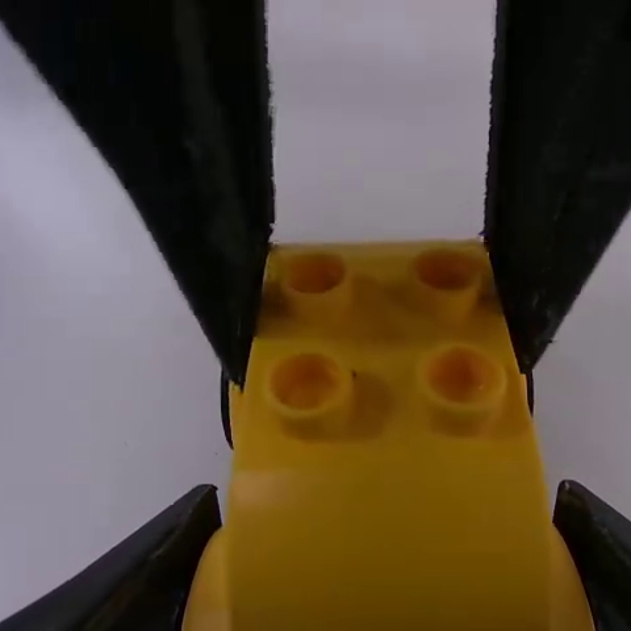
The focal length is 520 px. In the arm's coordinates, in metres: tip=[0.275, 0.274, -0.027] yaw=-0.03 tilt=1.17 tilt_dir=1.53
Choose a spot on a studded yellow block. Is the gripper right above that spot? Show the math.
Studded yellow block: pixel (388, 509)
Going straight down, the gripper lands at: (389, 510)
Offset right in the image ≈ -0.002 m
Offset up in the image ≈ -0.015 m
Image right, in the arm's axes = (cos(yaw), sin(yaw)) = (cos(-0.03), sin(-0.03)) = (1.000, -0.030)
Image up, in the arm's axes = (-sin(yaw), cos(yaw)) = (0.030, 1.000)
Move = offset right * image right + offset up * image up = -0.002 * (1.000, -0.030) + (-0.015) * (0.030, 1.000) = (-0.002, -0.015) m
Goal = tip + move = (0.275, 0.274) + (-0.002, -0.015) = (0.273, 0.259) m
Distance to move = sqrt((-0.002)^2 + (-0.015)^2) = 0.015 m
Lined up (within 0.02 m)? 0.015 < 0.02, so yes
